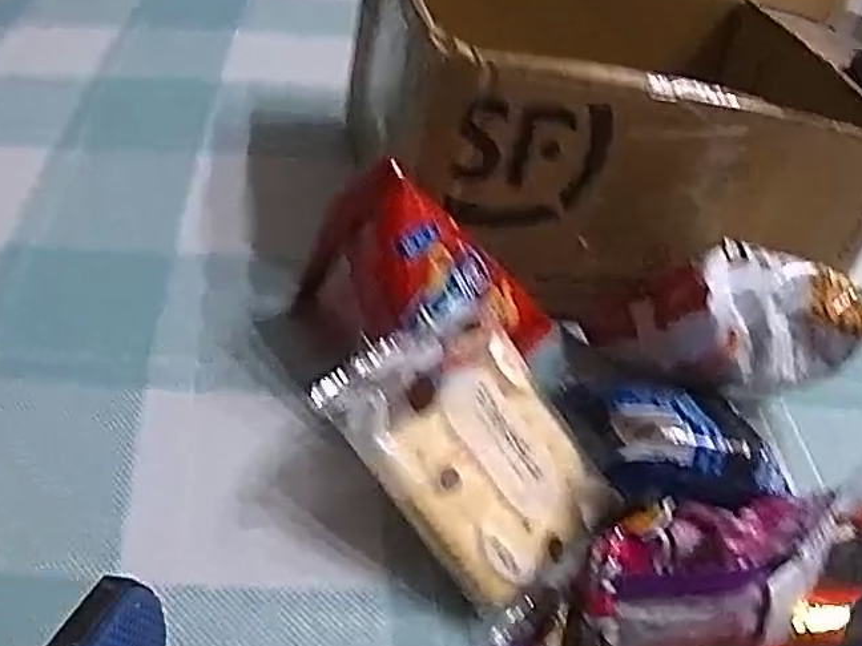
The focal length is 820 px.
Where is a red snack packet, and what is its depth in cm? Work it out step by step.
Position in the image: (389, 263)
Edge pixels: (368, 338), (468, 239)
Size in the image = √((468 − 368)² + (338 − 239)²) = 141 px
Physical size ≈ 4.4 cm
Depth = focal length × physical size ÷ size in the image = 820 × 4.4 ÷ 141 = 25.6 cm
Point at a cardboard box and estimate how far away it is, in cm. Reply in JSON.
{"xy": [603, 120], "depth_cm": 25.8}
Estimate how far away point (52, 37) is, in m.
0.417
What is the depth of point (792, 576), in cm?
18.4
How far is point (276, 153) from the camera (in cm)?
36.9
